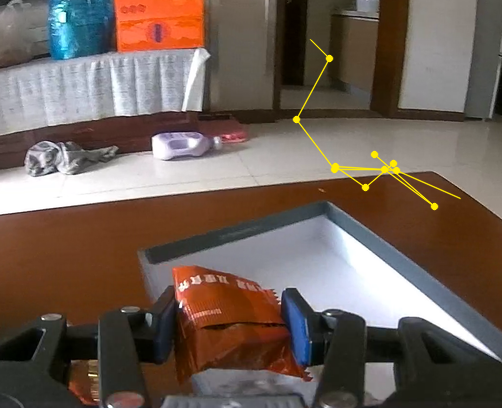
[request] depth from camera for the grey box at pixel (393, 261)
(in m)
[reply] 0.30m.
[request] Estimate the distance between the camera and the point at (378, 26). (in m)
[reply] 3.02m.
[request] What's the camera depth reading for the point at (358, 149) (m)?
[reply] 2.17m.
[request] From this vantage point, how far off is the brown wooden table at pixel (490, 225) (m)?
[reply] 0.42m.
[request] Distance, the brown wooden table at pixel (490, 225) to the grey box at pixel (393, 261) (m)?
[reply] 0.24m.
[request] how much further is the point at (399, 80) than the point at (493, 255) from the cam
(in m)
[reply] 2.45m.
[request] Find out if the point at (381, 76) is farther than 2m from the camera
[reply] Yes.
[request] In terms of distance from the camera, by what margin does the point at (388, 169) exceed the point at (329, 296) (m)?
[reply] 1.63m.
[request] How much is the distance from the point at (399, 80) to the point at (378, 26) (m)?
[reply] 0.67m.
